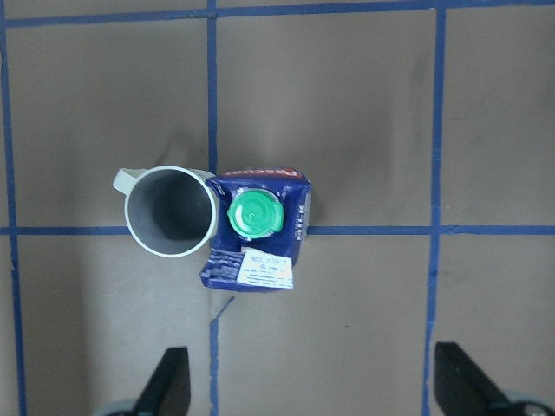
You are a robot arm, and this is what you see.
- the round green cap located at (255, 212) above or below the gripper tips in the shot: above
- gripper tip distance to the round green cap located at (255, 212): 4.4 inches
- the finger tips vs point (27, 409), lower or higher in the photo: higher
